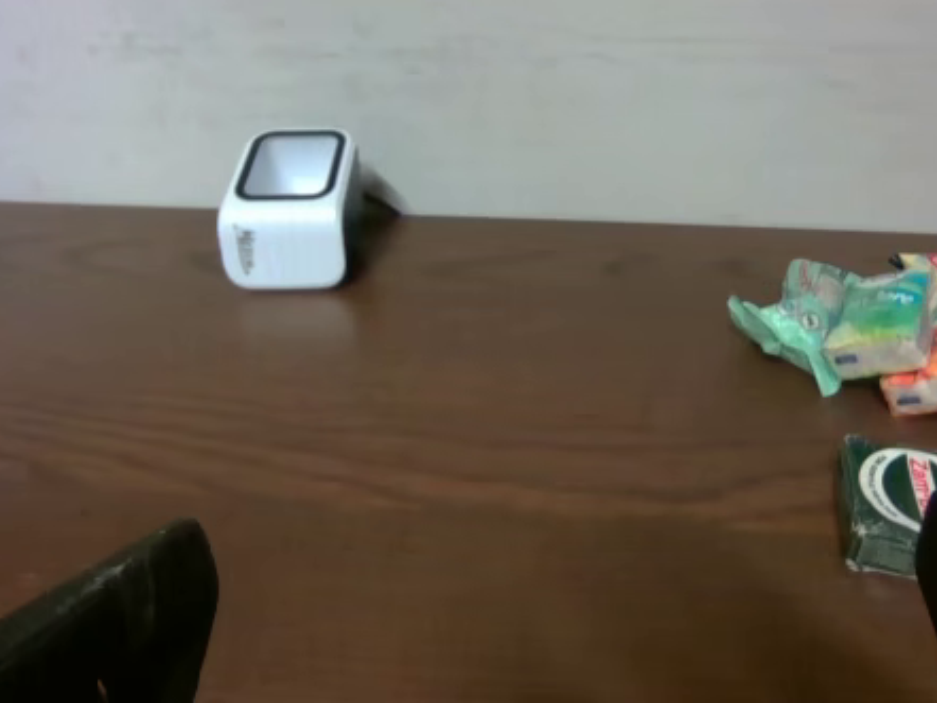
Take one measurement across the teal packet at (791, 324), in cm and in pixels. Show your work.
Physical size ≈ 5.9 cm
Edges: (731, 316), (830, 330)
Size in the image = √((830 − 731)² + (330 − 316)²) = 100 px
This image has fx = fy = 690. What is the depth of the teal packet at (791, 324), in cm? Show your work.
Depth = focal length × physical size / size in the image = 690 × 5.9 / 100 = 40.7 cm
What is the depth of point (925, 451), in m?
0.330
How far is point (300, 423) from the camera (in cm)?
37.9
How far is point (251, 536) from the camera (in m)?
0.311
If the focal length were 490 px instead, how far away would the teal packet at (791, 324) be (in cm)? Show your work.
Depth = focal length × physical size / size in the image = 490 × 5.9 / 100 = 28.9 cm
